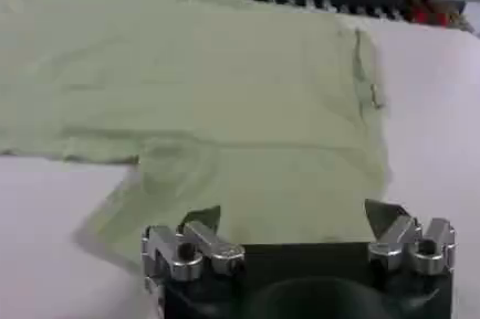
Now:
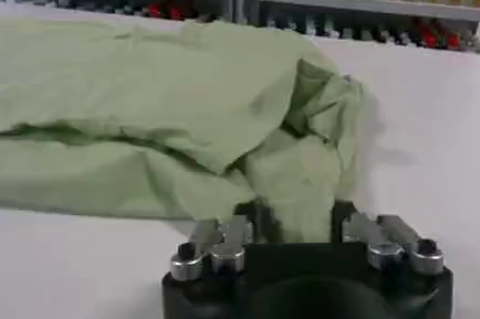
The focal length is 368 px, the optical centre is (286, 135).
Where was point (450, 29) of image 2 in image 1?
[439, 7]
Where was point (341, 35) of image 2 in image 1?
[338, 11]
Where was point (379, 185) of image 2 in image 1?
[394, 121]
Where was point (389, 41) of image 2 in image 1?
[383, 17]
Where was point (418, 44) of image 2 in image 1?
[409, 21]
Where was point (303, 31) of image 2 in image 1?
[304, 6]
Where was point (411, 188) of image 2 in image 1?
[416, 123]
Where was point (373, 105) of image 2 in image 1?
[383, 67]
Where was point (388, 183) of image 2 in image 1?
[400, 120]
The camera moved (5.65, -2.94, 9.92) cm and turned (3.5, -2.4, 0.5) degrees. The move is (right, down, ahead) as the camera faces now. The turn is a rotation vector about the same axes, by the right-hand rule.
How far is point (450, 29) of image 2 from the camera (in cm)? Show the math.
In image 1: (439, 7)
Lens distortion: small
Corrected for the turn = (439, 7) rotated by (-3.5, 2.4, -0.5) degrees = (453, 28)
Disparity in x = 453 - 450 = 3 px, too small to triangulate
Depth by eye ≈ 140.0 cm
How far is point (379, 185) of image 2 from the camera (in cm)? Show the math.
In image 1: (394, 121)
Lens distortion: small
Corrected for the turn = (394, 121) rotated by (-3.5, 2.4, -0.5) degrees = (411, 142)
Disparity in y = 142 - 185 = -43 px
Pixels from centre = 142 - 135 = 7 px
Depth = (focal length · move down - pixels from centre · move ahead) / disparity = (368 · (-2.94) - 7 · 9.92) / (-43) = (-1081.92 - 69.44) / (-43) = -1151.36 / (-43) = 26.8 cm
